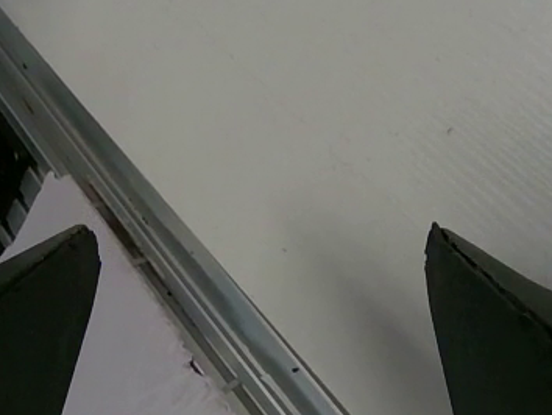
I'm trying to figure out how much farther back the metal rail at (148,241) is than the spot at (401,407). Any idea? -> The metal rail at (148,241) is farther from the camera than the spot at (401,407) by 0.093m.
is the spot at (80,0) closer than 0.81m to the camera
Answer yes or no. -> yes
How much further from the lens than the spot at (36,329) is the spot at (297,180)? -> Relative to the spot at (36,329), the spot at (297,180) is further back by 0.182m.
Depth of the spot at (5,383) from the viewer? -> The spot at (5,383) has a depth from the camera of 0.103m.
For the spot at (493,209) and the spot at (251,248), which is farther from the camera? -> Given the spot at (493,209) and the spot at (251,248), the farther one from the lens is the spot at (251,248).
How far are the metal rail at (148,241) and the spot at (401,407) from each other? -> The 3D distance between the metal rail at (148,241) and the spot at (401,407) comes to 0.176m.
